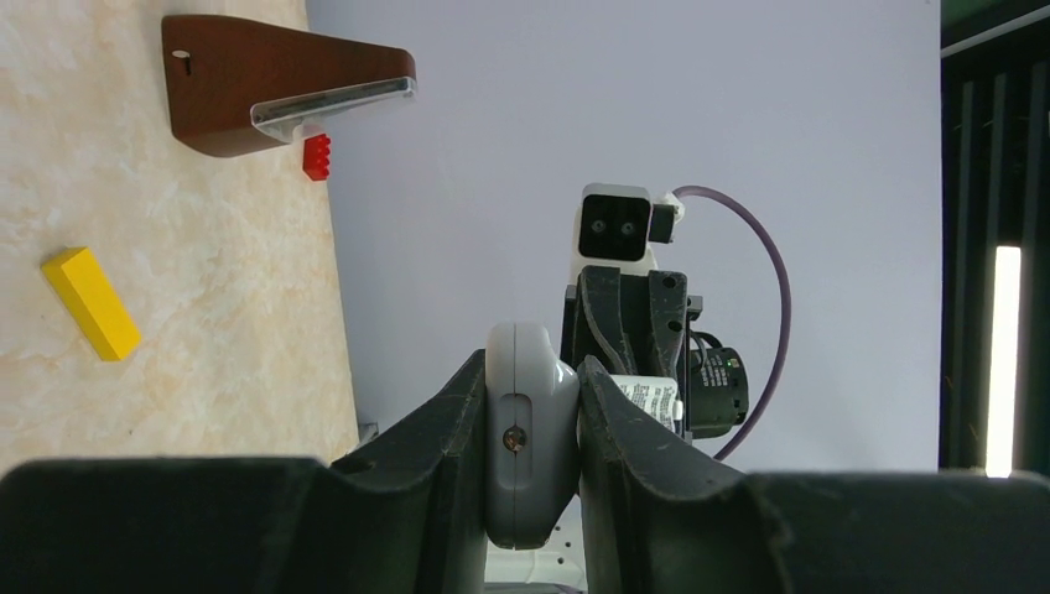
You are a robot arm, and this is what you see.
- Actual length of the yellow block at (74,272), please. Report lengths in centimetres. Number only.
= 7.6
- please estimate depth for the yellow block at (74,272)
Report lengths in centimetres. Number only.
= 33.0
